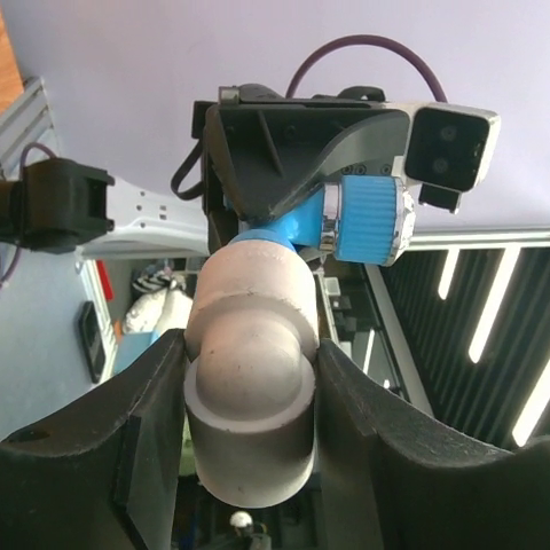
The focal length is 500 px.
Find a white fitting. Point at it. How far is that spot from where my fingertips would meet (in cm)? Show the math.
Where the fingertips would meet: pixel (249, 341), depth: about 14.9 cm
White fitting: pixel (251, 332), depth: about 12.0 cm
Forward = object depth - fingertip depth = 12.0 - 14.9 = -2.9 cm
Right of the fingertips: about 0.1 cm
Down from the fingertips: about -0.6 cm
Total distance = sqrt(forward^2 + right^2 + down^2) = sqrt((-2.9)^2 + 0.1^2 + (-0.6)^2) = 3.0 cm
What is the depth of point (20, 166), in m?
0.639
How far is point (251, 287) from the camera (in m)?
0.129
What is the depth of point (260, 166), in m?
0.208
